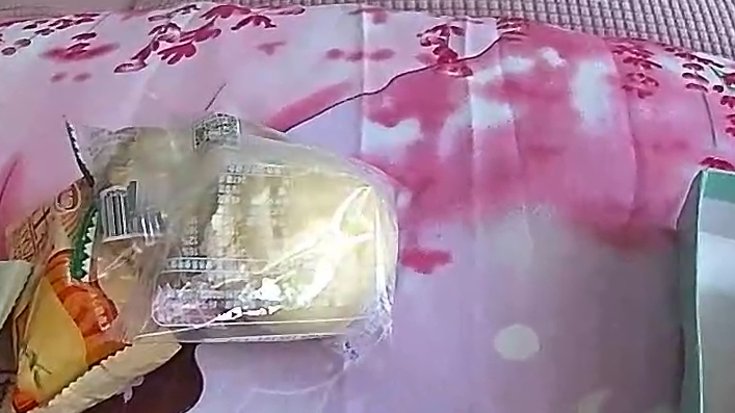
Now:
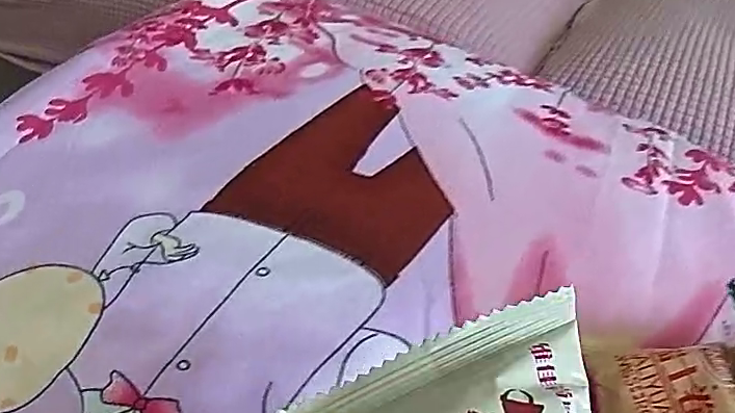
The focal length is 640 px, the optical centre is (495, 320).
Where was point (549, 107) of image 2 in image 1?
[81, 35]
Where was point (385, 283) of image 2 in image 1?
out of view
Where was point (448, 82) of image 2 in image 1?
out of view
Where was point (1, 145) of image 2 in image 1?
out of view
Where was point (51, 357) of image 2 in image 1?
out of view
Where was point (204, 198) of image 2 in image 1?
out of view
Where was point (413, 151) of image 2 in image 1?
out of view
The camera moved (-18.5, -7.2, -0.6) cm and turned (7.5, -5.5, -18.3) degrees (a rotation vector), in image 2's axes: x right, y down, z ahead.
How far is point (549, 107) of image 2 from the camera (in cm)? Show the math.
Match in image 1: (81, 35)
Lens distortion: too large to triangulate
Depth by eye ≈ 33.7 cm
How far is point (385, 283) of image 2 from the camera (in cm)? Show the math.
Match in image 1: out of view, so can't triangulate
Depth by eye ≈ 22.2 cm
